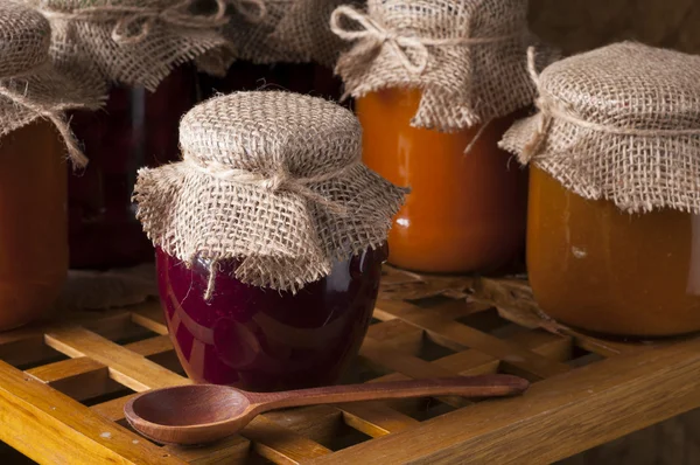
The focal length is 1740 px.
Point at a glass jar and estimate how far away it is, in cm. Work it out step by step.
Position in the image: (268, 323)
Endpoints: (168, 325), (369, 320)
Apparent span = sqrt((369 - 168)^2 + (325 - 320)^2) = 201 px
True span ≈ 8.1 cm
Distance from the camera = focal length * true span / apparent span = 1740 * 8.1 / 201 = 70.1 cm
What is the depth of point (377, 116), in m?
0.846
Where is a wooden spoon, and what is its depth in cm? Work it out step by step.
Position in the image: (243, 407)
Endpoints: (127, 417), (526, 382)
Apparent span = sqrt((526 - 127)^2 + (417 - 382)^2) = 401 px
True span ≈ 15.6 cm
Distance from the camera = focal length * true span / apparent span = 1740 * 15.6 / 401 = 67.7 cm
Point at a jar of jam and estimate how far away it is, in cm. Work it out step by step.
Position in the image: (268, 241)
Endpoints: (266, 388), (268, 91)
Apparent span = sqrt((268 - 266)^2 + (388 - 91)^2) = 297 px
True span ≈ 11.7 cm
Distance from the camera = focal length * true span / apparent span = 1740 * 11.7 / 297 = 68.5 cm
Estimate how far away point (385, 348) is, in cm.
77.6
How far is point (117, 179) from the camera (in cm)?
84.7
